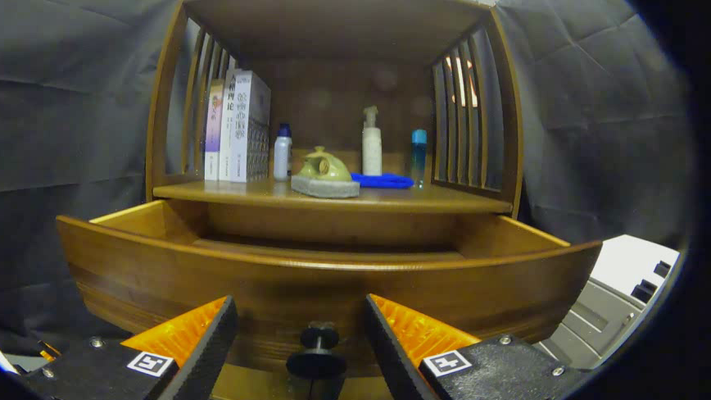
How distant is the spot at (124, 137) from the spot at (143, 60)? [cm] around 39.2cm
How far into the scene is the spot at (442, 339), counting from the camera? [cm] around 9.7cm
Hey, which is nearer the camera, the spot at (169, 75) or the spot at (124, 137)? the spot at (169, 75)
Does the spot at (143, 60) appear closer to the camera than the spot at (407, 234) in this picture? (Y/N) N
what depth is the spot at (287, 90) at
[cm] around 62.5cm
Is the spot at (371, 92) more distant from the camera than 100cm? (Y/N) N
